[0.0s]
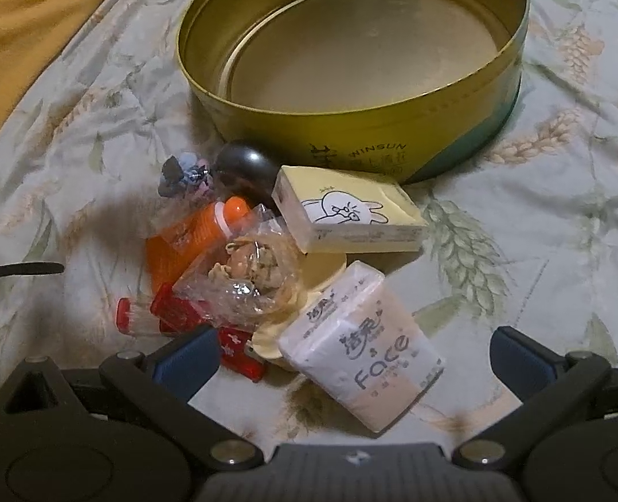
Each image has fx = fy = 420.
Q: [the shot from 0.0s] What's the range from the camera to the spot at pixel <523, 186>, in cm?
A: ~24.9 cm
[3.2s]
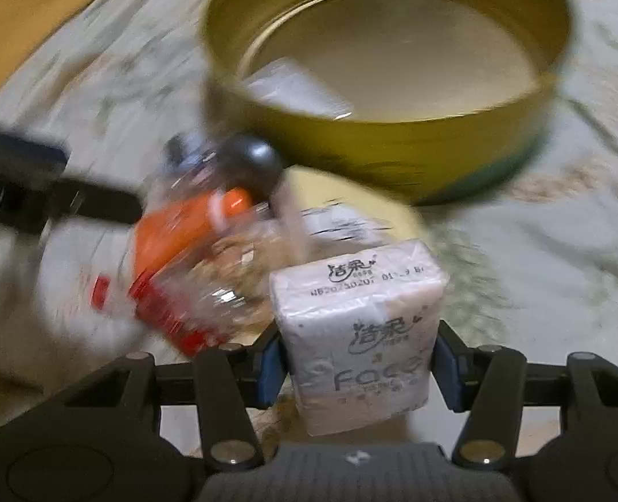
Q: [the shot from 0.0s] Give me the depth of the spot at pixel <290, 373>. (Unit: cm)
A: ~24.5 cm
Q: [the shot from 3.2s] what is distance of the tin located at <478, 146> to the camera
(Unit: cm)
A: ~21.5 cm
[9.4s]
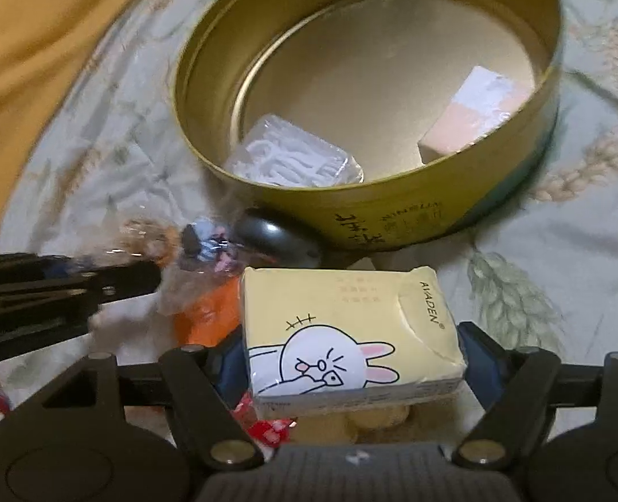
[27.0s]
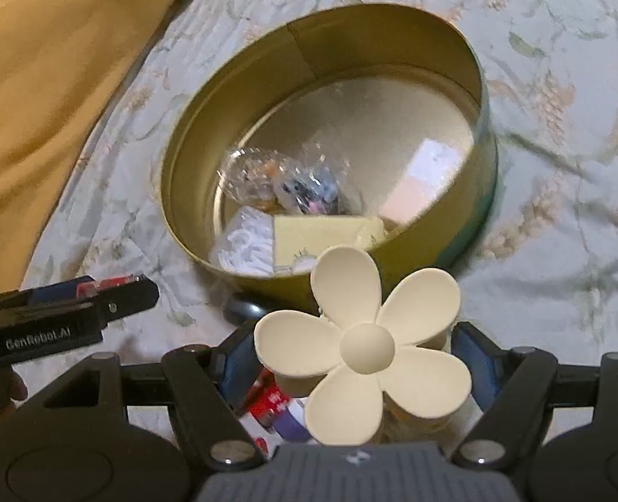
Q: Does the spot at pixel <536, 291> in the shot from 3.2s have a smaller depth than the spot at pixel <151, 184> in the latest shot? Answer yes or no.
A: yes
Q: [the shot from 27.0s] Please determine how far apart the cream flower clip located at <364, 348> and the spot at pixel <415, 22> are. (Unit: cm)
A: ~31.0 cm
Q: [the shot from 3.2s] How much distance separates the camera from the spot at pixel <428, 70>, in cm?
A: ~31.0 cm
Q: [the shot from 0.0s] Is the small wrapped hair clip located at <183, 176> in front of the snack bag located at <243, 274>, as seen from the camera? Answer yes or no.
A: no
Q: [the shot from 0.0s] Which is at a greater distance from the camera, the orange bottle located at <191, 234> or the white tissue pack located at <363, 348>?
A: the orange bottle
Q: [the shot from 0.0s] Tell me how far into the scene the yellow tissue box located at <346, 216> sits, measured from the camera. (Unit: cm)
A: ~21.3 cm
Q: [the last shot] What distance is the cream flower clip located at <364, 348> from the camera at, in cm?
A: ~12.2 cm
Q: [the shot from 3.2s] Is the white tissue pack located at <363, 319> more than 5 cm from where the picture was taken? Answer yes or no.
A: yes
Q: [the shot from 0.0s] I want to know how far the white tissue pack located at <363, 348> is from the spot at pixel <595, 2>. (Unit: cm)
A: ~40.7 cm
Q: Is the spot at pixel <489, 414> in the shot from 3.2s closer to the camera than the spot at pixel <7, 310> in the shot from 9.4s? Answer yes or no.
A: yes
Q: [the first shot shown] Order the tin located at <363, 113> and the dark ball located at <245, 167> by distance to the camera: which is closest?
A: the tin
